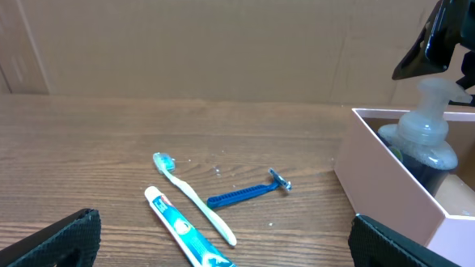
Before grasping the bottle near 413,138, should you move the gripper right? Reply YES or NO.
YES.
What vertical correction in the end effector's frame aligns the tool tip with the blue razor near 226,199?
Down by 15 cm.
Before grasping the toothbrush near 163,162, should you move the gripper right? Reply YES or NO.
NO.
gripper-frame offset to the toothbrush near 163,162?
Left by 9 cm, then down by 14 cm, then forward by 25 cm.
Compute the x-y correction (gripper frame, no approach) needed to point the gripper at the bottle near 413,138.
Right by 19 cm, then down by 5 cm.
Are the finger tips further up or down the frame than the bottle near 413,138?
Down.
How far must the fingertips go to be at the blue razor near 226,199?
About 24 cm.
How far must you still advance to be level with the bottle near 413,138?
About 16 cm.
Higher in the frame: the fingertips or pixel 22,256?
The fingertips.
